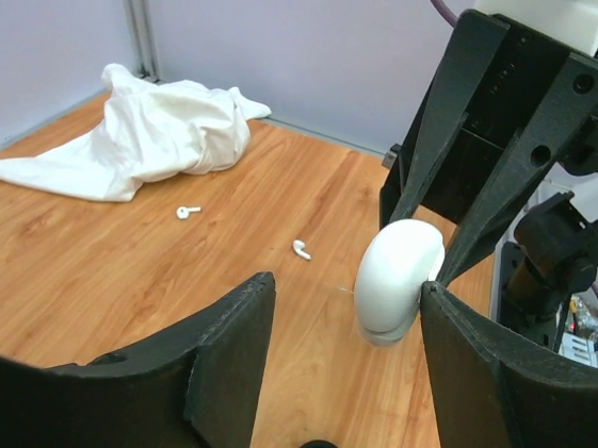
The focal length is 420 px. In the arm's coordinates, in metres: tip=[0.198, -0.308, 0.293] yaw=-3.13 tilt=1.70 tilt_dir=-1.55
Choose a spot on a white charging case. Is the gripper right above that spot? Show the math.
White charging case: at (398, 278)
Spot straight below the gripper: below the image
Gap right in the image ≈ 0.018 m
Gap up in the image ≈ -0.002 m
Image right, in the arm's axes = (cos(yaw), sin(yaw)) = (cos(-3.13), sin(-3.13)) = (-1.000, -0.012)
Image up, in the arm's axes = (-sin(yaw), cos(yaw)) = (0.012, -1.000)
Move = gap right × image right + gap up × image up = 0.018 × (-1.000, -0.012) + (-0.002) × (0.012, -1.000) = (-0.018, 0.002) m
New position = tip + move = (0.198, -0.308) + (-0.018, 0.002) = (0.180, -0.306) m
Distance to move = √((-0.018)² + 0.002²) = 0.018 m
Lined up (within 0.02 m)? 0.018 < 0.02, so yes
